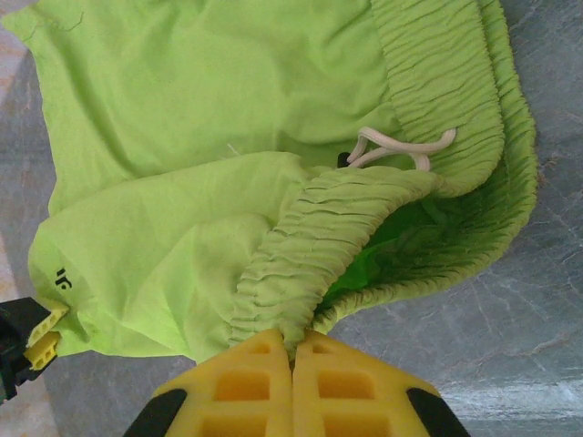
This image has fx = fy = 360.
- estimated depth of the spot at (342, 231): 4 in
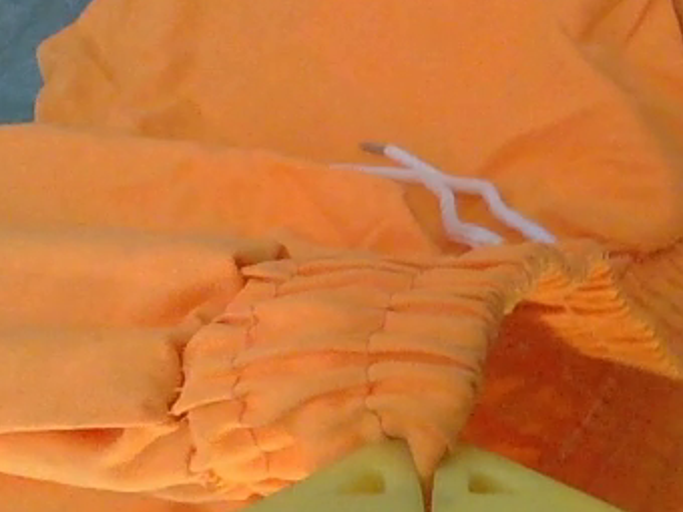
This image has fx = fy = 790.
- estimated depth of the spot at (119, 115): 18 in
